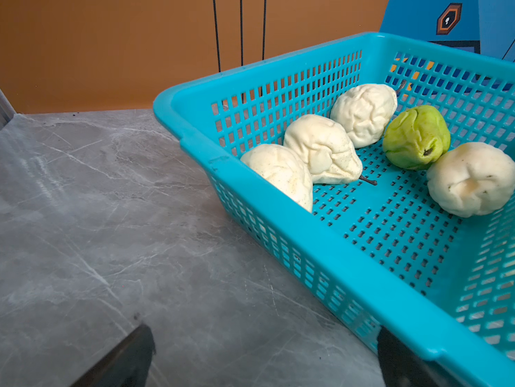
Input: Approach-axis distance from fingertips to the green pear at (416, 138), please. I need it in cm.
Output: About 17.9 centimeters, forward only.
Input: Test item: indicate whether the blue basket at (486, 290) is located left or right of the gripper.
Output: I'm going with right.
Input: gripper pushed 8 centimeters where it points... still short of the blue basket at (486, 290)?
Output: No.
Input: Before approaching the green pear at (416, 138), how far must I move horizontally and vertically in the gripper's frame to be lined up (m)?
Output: In the gripper's frame, pointing the fingers straight at the green pear at (416, 138) calls for a shift of 0.153 meters right and 0.037 meters up.
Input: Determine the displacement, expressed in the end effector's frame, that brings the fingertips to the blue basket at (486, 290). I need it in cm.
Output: Move 14.8 centimeters right, 3.1 centimeters down and 5.3 centimeters forward.
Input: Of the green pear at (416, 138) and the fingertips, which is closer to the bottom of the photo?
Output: The fingertips are closer to the bottom edge than the green pear at (416, 138).
